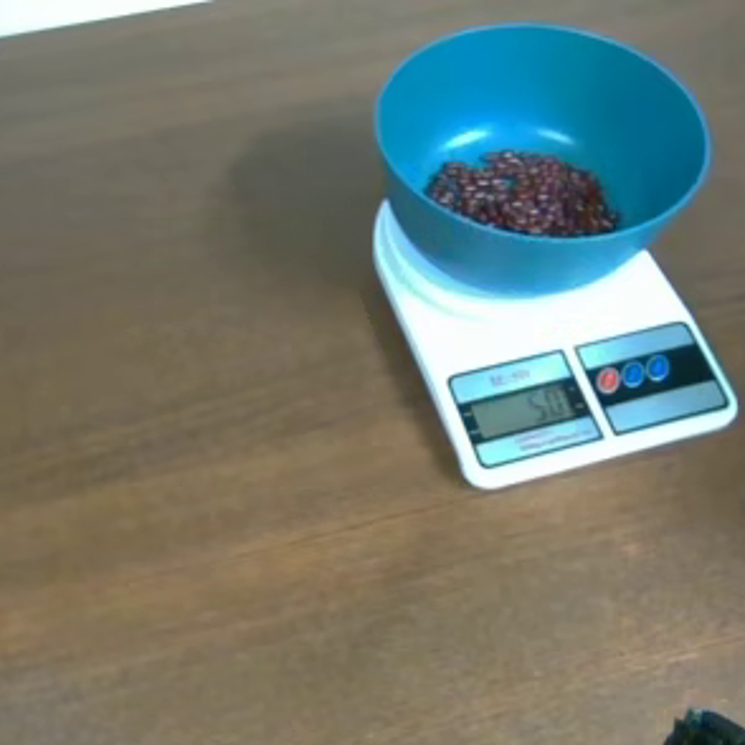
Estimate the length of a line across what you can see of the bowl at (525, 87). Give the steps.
True size: about 16.9 cm
Edge pixels: (388, 183), (705, 126)
Size in the image = sqrt((705 - 388)^2 + (183 - 126)^2) = 322 px
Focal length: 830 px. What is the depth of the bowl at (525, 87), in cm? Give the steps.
Distance from the camera = focal length * true size / size in the image = 830 * 16.9 / 322 = 43.6 cm
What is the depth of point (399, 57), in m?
0.616
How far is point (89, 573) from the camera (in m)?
0.408
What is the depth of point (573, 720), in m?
0.369
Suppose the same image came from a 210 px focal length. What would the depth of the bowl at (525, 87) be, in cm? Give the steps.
Distance from the camera = focal length * true size / size in the image = 210 * 16.9 / 322 = 11.0 cm
